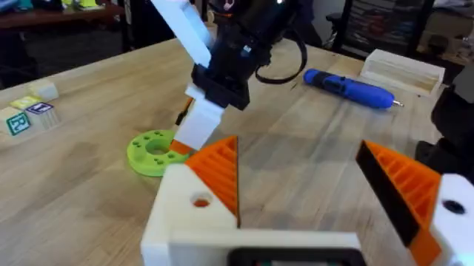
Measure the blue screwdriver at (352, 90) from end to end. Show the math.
Physical size ≈ 20.4 cm
Edges: (304, 76), (393, 102)
Size in pixels = √((393 − 304)² + (102 − 76)²) = 93 px
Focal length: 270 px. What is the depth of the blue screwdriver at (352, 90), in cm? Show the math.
Depth = focal length × physical size / size in pixels = 270 × 20.4 / 93 = 59.2 cm
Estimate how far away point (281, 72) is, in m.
0.721
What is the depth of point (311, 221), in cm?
34.5
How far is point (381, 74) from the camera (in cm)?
74.0
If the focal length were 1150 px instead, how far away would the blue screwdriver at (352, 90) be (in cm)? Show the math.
Depth = focal length × physical size / size in pixels = 1150 × 20.4 / 93 = 252.3 cm
